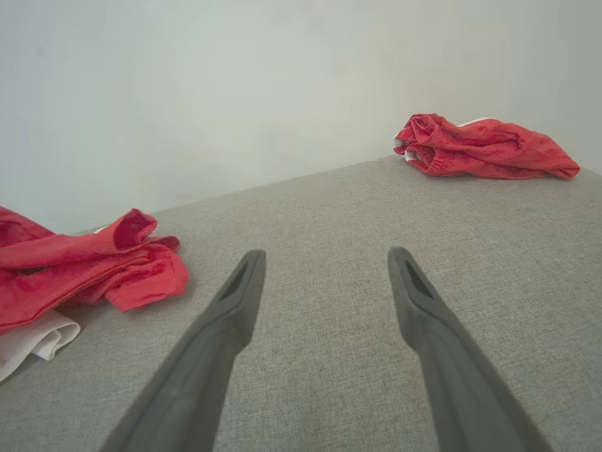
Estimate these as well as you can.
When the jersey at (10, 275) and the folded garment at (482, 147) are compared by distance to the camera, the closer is the jersey.
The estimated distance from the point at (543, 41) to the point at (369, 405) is 69.6 cm.
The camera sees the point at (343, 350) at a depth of 18.0 cm.
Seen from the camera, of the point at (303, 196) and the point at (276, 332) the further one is the point at (303, 196).
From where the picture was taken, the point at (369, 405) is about 15.1 cm away.
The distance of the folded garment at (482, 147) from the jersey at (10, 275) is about 43.9 cm.
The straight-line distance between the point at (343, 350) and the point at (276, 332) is 4.8 cm.
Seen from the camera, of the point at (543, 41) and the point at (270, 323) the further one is the point at (543, 41).
